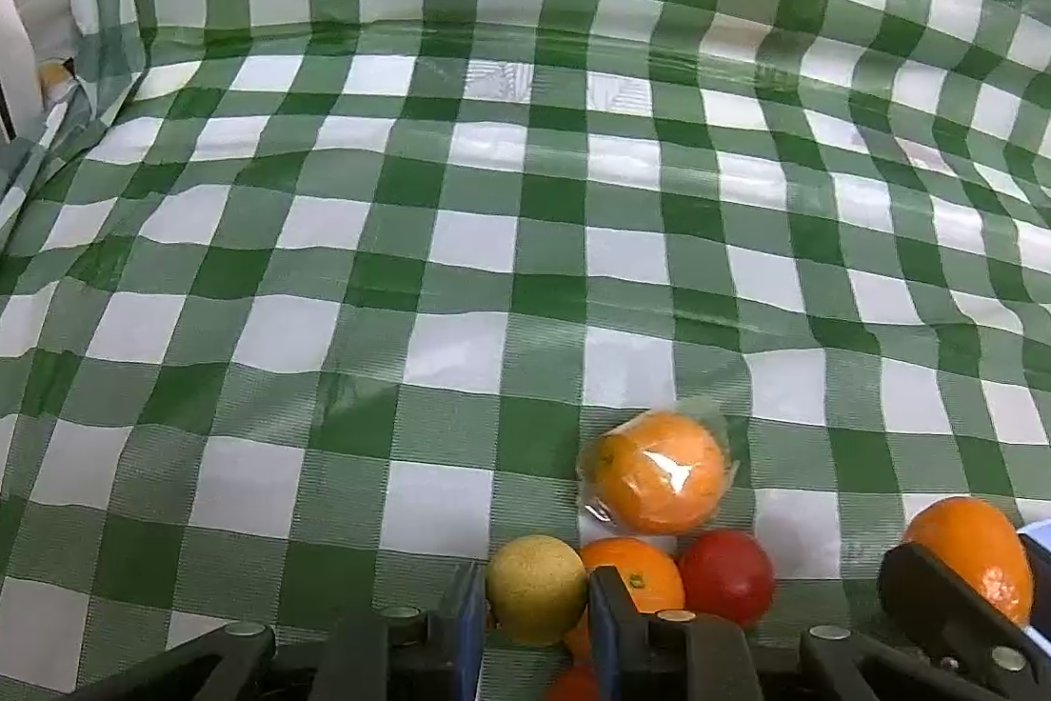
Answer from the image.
Question: Reading the objects left to right like words in a sentence, does the plastic-wrapped orange at (657, 473) come after or before the bare orange at (969, 533)?
(a) before
(b) after
Answer: a

Question: Cutting a strip off one side of this photo to lose the plastic-wrapped orange at (657, 473) but keep the bare orange at (969, 533), which side should I cut, right or left?
(a) left
(b) right
Answer: a

